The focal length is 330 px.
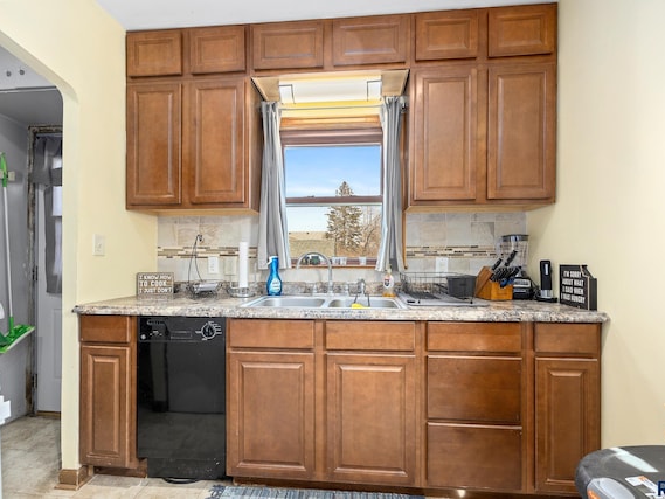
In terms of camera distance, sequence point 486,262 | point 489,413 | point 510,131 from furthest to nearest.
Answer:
point 486,262, point 510,131, point 489,413

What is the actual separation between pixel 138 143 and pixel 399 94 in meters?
1.78

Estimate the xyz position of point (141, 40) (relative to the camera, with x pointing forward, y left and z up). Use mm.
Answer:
(2133, 1226, 1348)

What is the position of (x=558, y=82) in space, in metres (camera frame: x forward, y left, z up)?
(1.89, -1.31, 0.97)

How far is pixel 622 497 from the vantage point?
0.70m

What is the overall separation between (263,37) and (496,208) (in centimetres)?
183

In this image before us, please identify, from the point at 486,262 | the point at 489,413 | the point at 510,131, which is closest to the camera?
the point at 489,413

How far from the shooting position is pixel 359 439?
164 cm

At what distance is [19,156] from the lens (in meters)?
2.59

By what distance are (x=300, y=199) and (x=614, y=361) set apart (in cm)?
206

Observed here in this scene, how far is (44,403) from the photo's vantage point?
262cm

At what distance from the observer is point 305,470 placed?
65.6 inches

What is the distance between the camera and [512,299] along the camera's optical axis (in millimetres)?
2001

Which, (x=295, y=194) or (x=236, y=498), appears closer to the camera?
(x=236, y=498)

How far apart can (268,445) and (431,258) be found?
1529 millimetres

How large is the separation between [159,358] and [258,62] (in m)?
1.82

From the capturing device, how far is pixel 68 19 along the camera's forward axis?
1770mm

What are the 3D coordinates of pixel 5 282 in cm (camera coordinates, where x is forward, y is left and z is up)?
(246, 242, -24)

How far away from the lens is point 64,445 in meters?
1.79

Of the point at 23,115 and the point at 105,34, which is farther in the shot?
the point at 23,115

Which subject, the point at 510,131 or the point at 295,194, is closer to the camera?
the point at 510,131

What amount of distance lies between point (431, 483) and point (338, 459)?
1.54 feet

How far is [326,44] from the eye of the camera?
2.01 metres
